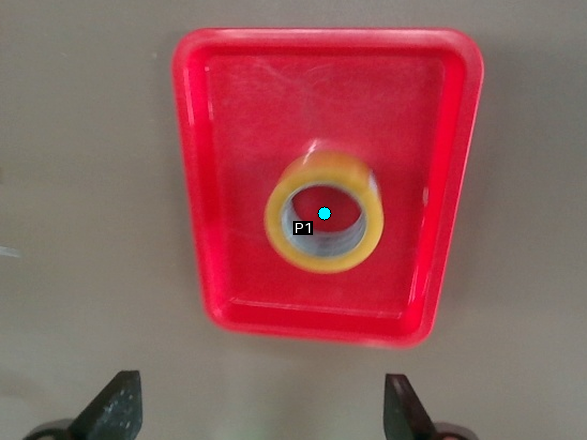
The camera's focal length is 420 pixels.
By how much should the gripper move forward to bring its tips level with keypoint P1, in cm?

~29.2 cm

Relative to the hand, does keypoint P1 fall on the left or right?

right

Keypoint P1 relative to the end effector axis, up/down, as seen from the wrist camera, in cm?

up: 4.7 cm

